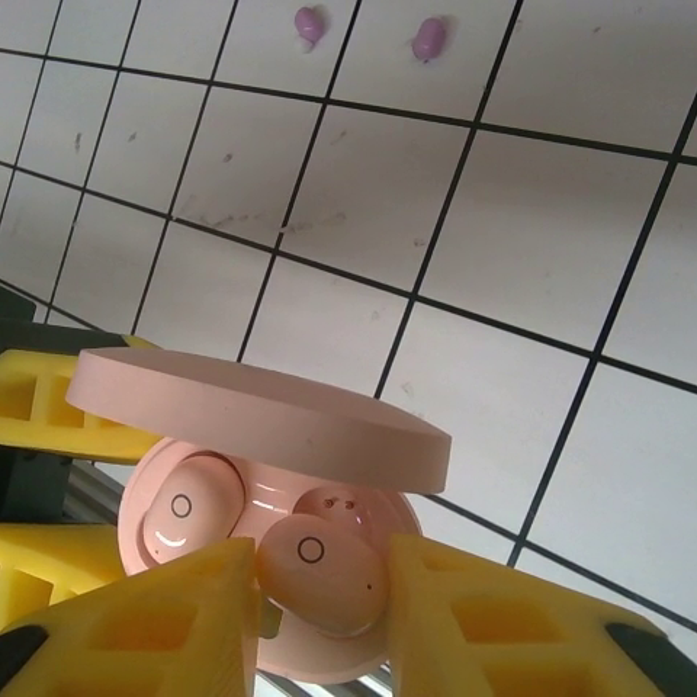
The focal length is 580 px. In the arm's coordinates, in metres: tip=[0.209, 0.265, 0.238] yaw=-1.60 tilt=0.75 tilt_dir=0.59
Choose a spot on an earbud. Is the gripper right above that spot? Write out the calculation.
Earbud: at (325, 577)
Where the gripper would land: (323, 566)
Offset right in the picture ≈ 0.004 m
Offset up in the picture ≈ 0.000 m
Picture right, in the arm's axes = (cos(yaw), sin(yaw)) = (cos(-1.60), sin(-1.60)) = (-0.029, -1.000)
Picture up, in the arm's axes = (-sin(yaw), cos(yaw)) = (1.000, -0.029)
Move = offset right × picture right + offset up × picture up = 0.004 × (-0.029, -1.000) + 0.000 × (1.000, -0.029) = (0.000, -0.004) m
New position = tip + move = (0.209, 0.265) + (0.000, -0.004) = (0.209, 0.261) m
Distance to move = √(0.000² + (-0.004)²) = 0.004 m
Lined up (within 0.02 m)? 0.004 < 0.02, so yes
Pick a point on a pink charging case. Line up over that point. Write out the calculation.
Pink charging case: at (299, 465)
Where the gripper would land: (323, 566)
Offset right in the picture ≈ 0.011 m, after correcting for the viewing angle (in raw pixels, the point is left of the landing spot)
Offset up in the picture ≈ 0.018 m
Picture right, in the arm's axes = (cos(yaw), sin(yaw)) = (cos(-1.60), sin(-1.60)) = (-0.029, -1.000)
Picture up, in the arm's axes = (-sin(yaw), cos(yaw)) = (1.000, -0.029)
Move = offset right × picture right + offset up × picture up = 0.011 × (-0.029, -1.000) + 0.018 × (1.000, -0.029) = (0.018, -0.012) m
New position = tip + move = (0.209, 0.265) + (0.018, -0.012) = (0.227, 0.253) m
Distance to move = √(0.018² + (-0.012)²) = 0.022 m
Already lined up (within 0.02 m)? 0.022 ≥ 0.02, so no
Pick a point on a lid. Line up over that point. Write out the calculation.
Lid: at (238, 410)
Where the gripper would land: (323, 566)
Offset right in the picture ≈ 0.004 m
Offset up in the picture ≈ 0.024 m
Picture right, in the arm's axes = (cos(yaw), sin(yaw)) = (cos(-1.60), sin(-1.60)) = (-0.029, -1.000)
Picture up, in the arm's axes = (-sin(yaw), cos(yaw)) = (1.000, -0.029)
Move = offset right × picture right + offset up × picture up = 0.004 × (-0.029, -1.000) + 0.024 × (1.000, -0.029) = (0.024, -0.005) m
New position = tip + move = (0.209, 0.265) + (0.024, -0.005) = (0.233, 0.260) m
Distance to move = √(0.024² + (-0.005)²) = 0.025 m
Already lined up (within 0.02 m)? 0.025 ≥ 0.02, so no
